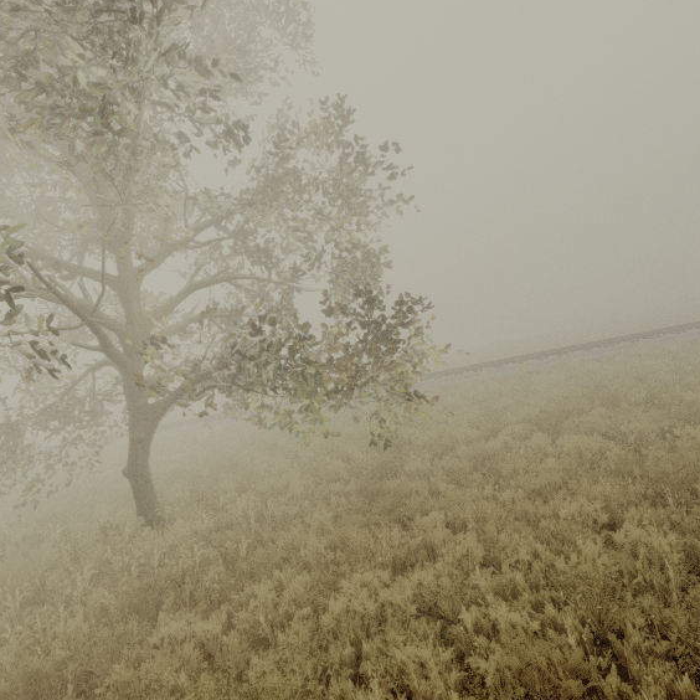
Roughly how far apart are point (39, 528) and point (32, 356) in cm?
695

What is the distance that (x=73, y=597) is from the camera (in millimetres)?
6174

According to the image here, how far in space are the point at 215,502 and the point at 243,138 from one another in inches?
291

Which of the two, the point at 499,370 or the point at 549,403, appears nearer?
the point at 549,403

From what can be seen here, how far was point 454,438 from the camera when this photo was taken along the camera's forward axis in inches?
385

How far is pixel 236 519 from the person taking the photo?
27.1 feet

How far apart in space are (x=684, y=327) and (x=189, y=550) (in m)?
23.5

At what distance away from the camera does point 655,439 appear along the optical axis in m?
7.93

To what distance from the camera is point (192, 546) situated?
253 inches

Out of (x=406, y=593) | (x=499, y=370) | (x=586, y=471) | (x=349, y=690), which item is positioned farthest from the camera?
(x=499, y=370)

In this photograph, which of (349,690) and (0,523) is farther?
(0,523)

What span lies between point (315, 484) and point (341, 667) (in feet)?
18.7

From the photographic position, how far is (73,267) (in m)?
8.69

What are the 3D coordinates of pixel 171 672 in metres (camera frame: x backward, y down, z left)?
(-4.12, 3.19, 1.77)

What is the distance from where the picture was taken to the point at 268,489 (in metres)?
9.22

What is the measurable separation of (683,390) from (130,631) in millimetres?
12528

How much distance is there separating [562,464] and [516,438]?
240 cm

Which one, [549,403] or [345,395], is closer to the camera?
[345,395]

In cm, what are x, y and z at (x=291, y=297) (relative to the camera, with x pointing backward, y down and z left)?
(-1126, -151, 167)

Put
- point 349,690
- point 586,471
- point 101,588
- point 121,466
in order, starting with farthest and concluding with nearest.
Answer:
1. point 121,466
2. point 586,471
3. point 101,588
4. point 349,690

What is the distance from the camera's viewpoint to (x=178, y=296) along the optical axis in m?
9.38

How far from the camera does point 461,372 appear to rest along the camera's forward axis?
850 inches
